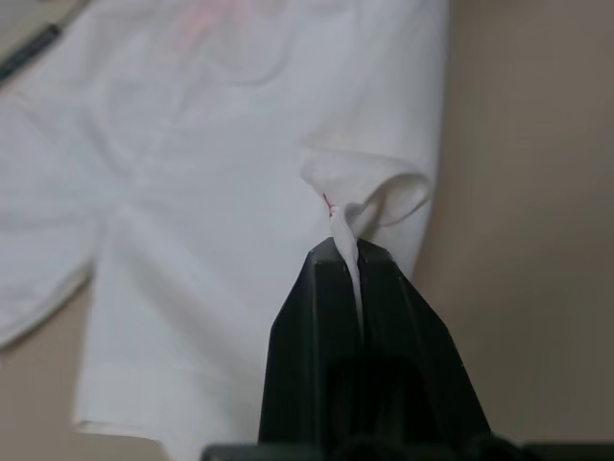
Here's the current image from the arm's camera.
Operator: Find the depth of the spot at [354, 191]. Answer in cm.
Robot: 9.2 centimeters
Operator: Out of the spot at [258, 98] and the spot at [131, 114], which is closer in?
Robot: the spot at [258, 98]
Operator: What depth would a depth sensor at the camera report for the spot at [11, 351]? Answer in cm.
Robot: 22.3 centimeters
Operator: Seen from the camera, which is farther off, the spot at [146, 156] or the spot at [342, 277]?
Robot: the spot at [146, 156]
Operator: Say the depth of the spot at [171, 46]. Answer in cm.
Robot: 31.1 centimeters
Operator: how far the spot at [342, 277] from the spot at [131, 114]
Answer in cm.
Robot: 26.6 centimeters
